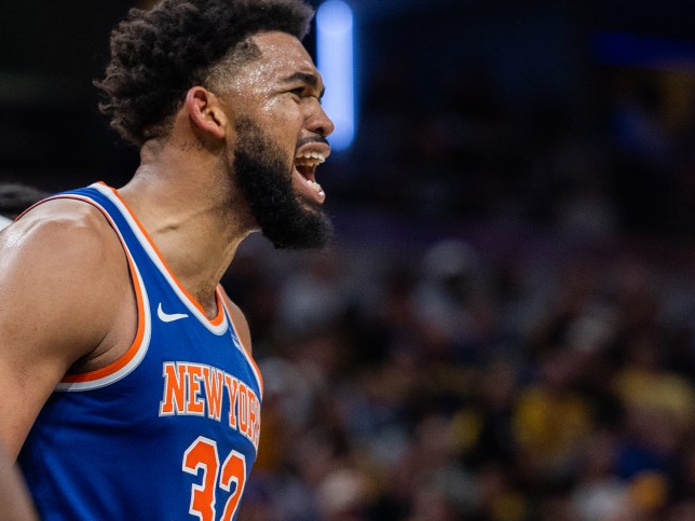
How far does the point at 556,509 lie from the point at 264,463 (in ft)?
7.25

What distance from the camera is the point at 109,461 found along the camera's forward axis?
515 centimetres

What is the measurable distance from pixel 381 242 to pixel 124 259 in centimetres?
1676

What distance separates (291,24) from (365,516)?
8571mm

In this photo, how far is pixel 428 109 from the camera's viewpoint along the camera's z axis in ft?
85.3

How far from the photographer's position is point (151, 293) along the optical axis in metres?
5.41

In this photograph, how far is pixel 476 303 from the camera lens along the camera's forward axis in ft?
68.3

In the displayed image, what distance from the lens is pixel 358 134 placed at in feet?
80.5

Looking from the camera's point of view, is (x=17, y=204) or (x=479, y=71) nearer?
(x=17, y=204)

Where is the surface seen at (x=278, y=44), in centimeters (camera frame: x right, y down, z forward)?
(-19, -59, 629)

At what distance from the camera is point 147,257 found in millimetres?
5543

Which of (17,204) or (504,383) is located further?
(504,383)

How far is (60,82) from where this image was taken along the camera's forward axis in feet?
76.1

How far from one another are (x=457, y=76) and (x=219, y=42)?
2189 centimetres

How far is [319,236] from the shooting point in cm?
639

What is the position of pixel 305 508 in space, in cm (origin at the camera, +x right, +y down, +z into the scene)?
(-26, 154, 1434)

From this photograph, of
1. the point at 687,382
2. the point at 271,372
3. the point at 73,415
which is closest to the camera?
the point at 73,415

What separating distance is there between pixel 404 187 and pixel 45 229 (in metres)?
18.0

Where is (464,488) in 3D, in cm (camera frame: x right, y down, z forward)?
(81, 158, 1606)

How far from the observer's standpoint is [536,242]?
22977mm

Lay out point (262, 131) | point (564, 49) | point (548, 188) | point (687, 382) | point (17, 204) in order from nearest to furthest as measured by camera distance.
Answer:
1. point (262, 131)
2. point (17, 204)
3. point (687, 382)
4. point (548, 188)
5. point (564, 49)

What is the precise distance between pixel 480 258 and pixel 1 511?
20.2m
